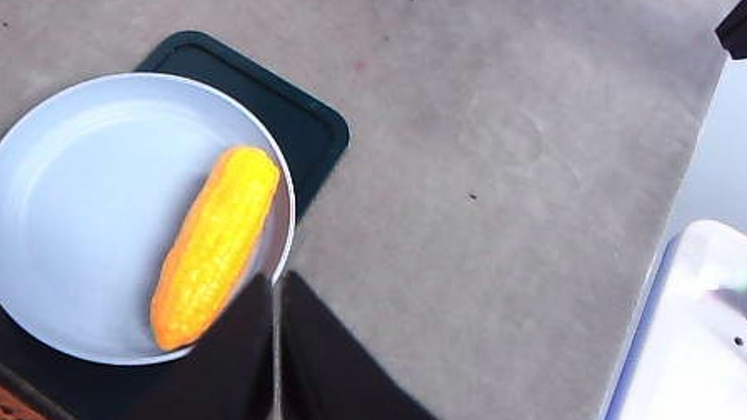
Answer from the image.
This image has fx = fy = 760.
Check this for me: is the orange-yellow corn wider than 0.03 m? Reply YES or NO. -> YES.
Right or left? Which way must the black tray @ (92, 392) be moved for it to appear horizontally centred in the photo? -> Right.
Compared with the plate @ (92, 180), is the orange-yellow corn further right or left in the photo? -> Right.
